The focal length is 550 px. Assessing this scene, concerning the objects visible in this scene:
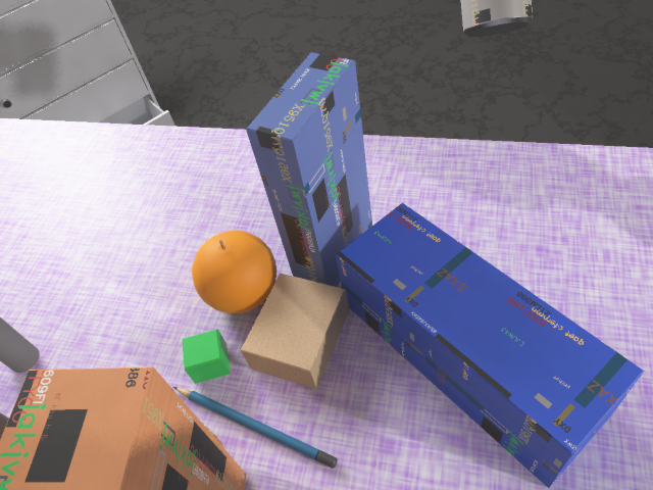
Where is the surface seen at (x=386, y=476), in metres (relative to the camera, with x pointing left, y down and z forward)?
(-0.042, 0.163, 0.388)

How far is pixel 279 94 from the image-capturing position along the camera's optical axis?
373mm

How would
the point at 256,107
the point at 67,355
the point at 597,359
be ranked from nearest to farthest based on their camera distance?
the point at 597,359 → the point at 67,355 → the point at 256,107

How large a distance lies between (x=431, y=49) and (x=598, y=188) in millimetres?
1881

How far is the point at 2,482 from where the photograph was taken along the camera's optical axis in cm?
23.6

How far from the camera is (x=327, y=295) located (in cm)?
44.6

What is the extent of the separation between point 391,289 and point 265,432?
5.63 inches

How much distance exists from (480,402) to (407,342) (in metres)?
0.07

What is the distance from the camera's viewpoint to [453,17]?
2359 mm

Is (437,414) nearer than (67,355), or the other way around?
(437,414)

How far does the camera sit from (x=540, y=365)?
0.34m

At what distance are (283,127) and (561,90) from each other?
6.271 ft

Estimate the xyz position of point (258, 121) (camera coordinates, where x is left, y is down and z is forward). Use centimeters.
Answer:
(4.4, -8.0, 35.7)

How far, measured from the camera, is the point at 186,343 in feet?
1.45

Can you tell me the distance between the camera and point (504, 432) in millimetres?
370

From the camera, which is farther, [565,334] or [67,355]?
[67,355]

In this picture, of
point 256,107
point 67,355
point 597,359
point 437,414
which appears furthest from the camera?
point 256,107

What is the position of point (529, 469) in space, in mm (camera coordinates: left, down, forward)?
(-138, 153, 375)

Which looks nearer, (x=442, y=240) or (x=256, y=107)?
(x=442, y=240)

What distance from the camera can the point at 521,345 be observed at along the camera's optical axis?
35.5 centimetres

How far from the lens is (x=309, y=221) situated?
1.324 feet

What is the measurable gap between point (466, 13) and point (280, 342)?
421 millimetres

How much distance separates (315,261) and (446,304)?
0.12 metres
